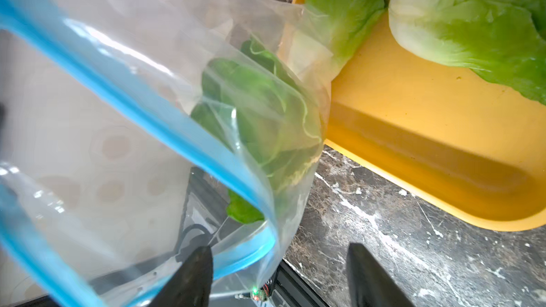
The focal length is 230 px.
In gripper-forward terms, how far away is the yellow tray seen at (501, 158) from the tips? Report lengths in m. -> 0.148 metres.
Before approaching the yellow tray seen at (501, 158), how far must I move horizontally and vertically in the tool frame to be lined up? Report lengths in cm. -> Right: 23.7 centimetres; down: 5.4 centimetres.
